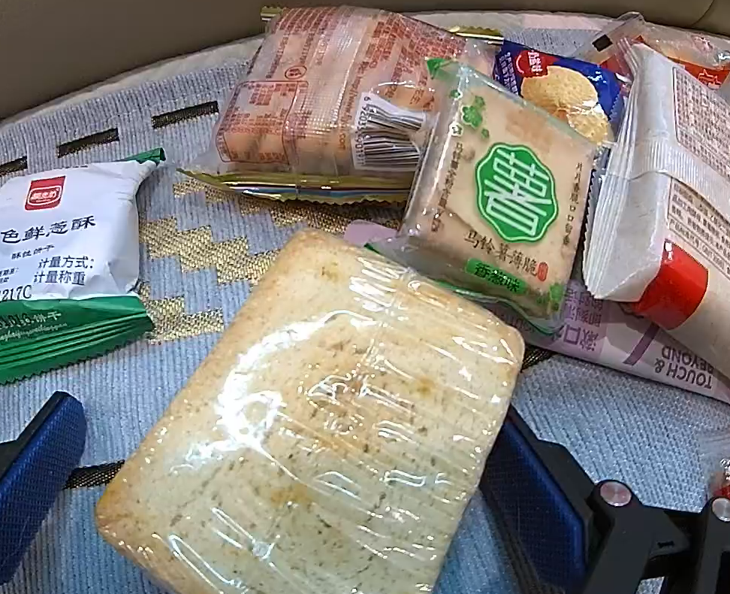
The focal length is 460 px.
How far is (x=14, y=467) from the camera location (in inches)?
2.70

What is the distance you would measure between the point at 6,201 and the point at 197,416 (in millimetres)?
115

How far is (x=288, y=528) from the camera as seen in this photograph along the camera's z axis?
68 mm

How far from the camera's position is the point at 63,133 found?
0.507 ft

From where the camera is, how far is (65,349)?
11.3 centimetres

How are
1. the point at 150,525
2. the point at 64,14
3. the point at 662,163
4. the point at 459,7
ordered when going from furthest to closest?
the point at 459,7 > the point at 64,14 > the point at 662,163 > the point at 150,525

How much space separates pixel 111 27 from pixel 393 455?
21.1cm

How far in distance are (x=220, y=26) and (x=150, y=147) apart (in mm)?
82

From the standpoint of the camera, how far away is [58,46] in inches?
6.19

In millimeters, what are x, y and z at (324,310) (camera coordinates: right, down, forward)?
(-7, 3, 85)

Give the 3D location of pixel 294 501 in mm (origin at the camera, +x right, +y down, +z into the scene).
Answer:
(-10, 33, 70)

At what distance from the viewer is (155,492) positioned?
6.6 cm

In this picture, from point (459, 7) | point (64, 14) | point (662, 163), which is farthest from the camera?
point (459, 7)

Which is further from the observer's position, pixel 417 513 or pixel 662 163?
pixel 662 163

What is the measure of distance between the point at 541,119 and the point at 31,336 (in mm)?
155

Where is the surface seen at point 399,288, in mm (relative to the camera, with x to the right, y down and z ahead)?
(7, -2, 91)

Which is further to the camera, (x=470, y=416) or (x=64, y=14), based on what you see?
(x=64, y=14)

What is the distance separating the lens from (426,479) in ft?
0.252

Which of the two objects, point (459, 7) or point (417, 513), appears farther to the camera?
point (459, 7)

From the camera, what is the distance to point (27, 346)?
109mm

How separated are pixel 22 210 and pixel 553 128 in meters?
0.163

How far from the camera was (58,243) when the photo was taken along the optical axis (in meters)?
0.117

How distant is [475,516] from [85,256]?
130 millimetres
